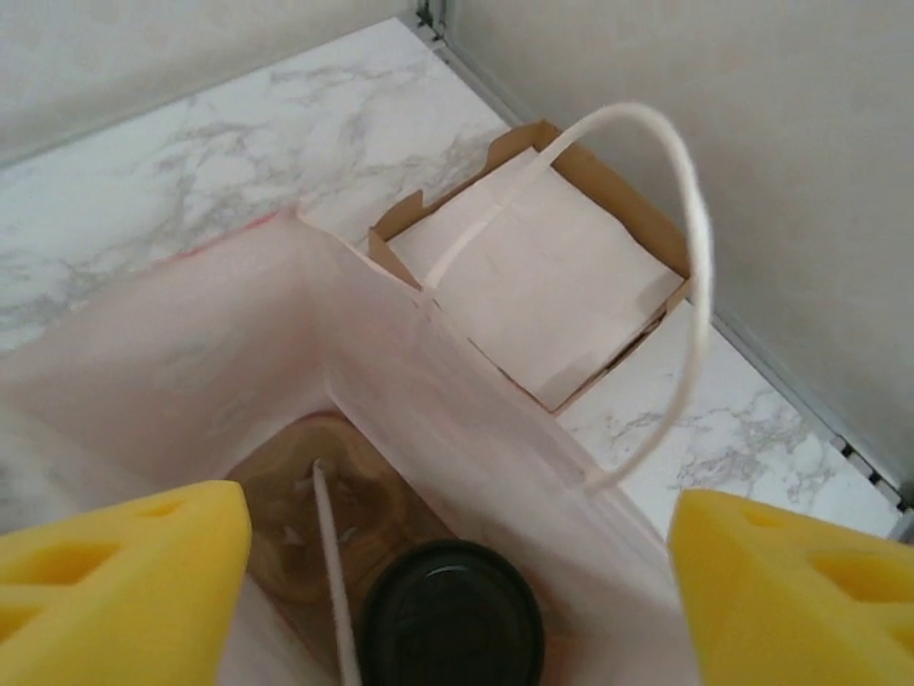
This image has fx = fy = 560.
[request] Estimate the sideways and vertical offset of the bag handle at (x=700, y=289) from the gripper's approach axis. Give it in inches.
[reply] right by 1.7 in, up by 1.2 in
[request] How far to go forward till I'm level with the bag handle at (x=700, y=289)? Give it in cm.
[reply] approx. 2.6 cm
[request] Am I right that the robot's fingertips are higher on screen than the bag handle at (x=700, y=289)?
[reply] no
